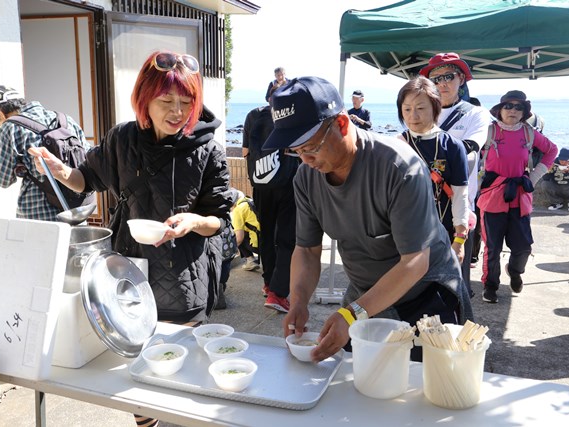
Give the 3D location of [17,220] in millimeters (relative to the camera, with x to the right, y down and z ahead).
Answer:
(-843, 22, 1672)

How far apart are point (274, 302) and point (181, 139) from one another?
2.83m

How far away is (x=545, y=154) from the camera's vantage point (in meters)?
5.16

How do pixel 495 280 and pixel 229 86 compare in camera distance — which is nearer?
pixel 495 280

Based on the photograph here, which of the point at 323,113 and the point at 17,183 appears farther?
the point at 17,183

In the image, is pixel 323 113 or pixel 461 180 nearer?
pixel 323 113

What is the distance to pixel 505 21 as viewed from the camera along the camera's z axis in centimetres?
409

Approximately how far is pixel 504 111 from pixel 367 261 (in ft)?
11.9

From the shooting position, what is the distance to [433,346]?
1471 millimetres

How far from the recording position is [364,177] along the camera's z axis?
5.86 feet

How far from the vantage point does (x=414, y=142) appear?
10.5 feet

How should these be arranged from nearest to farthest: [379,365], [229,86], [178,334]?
[379,365] → [178,334] → [229,86]

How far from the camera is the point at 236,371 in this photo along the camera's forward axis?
162 cm

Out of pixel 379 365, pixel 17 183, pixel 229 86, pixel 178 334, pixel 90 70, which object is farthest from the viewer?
pixel 229 86

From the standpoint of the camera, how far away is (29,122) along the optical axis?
332 cm

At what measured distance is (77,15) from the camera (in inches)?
249

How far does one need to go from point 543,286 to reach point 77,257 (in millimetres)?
5188

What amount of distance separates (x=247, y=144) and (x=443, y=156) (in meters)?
2.16

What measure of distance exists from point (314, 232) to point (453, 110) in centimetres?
214

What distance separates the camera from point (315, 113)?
5.23 feet

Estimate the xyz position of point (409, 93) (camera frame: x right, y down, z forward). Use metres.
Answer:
(0.73, -0.70, 3.16)

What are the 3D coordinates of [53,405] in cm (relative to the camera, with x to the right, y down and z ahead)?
(-135, 113, 311)

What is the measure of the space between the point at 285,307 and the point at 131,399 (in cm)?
321
